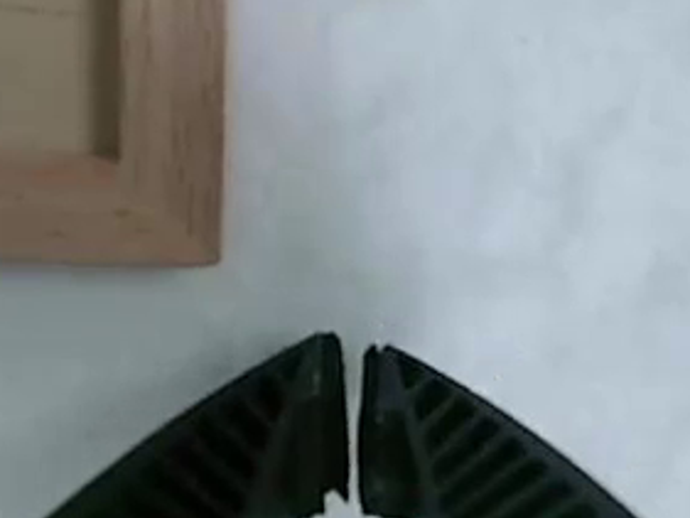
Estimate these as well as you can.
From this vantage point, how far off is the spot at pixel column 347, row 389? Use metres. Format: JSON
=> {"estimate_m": 0.123}
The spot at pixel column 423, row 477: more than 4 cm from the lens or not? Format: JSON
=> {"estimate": true}
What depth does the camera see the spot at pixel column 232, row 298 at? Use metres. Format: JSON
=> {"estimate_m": 0.122}
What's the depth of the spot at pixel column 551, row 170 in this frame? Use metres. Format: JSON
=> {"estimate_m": 0.119}
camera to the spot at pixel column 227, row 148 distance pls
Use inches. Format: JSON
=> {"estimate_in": 4.7}
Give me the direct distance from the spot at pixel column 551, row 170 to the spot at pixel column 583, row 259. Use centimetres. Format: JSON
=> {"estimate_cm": 1.1}
